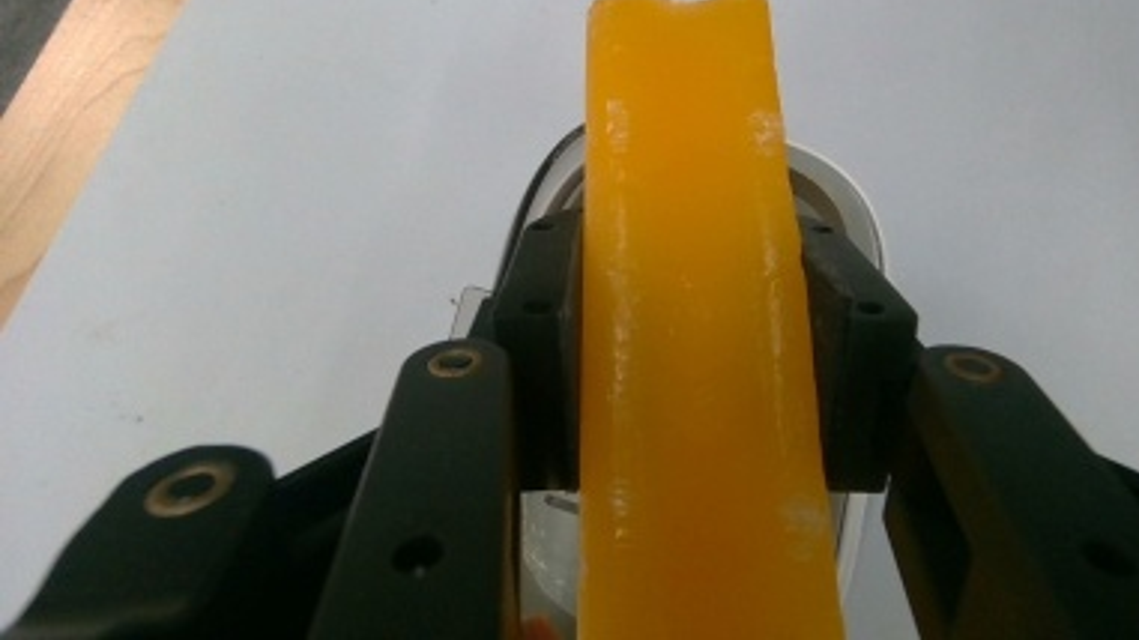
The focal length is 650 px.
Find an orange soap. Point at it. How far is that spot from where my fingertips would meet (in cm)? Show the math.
Where the fingertips would meet: at (662, 253), depth ~ 10.8 cm
Orange soap: at (707, 518), depth ~ 8.0 cm
Forward = object depth - fingertip depth = 8.0 - 10.8 = -2.8 cm
Right of the fingertips ~ 0.4 cm
Down from the fingertips ~ 3.4 cm
Straight-line distance = sqrt(forward**2 + right**2 + down**2) = sqrt((-2.8)**2 + 0.4**2 + 3.4**2) = 4.4 cm
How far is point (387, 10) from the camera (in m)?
0.223
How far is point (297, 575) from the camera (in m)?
0.065
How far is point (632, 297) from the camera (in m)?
0.089
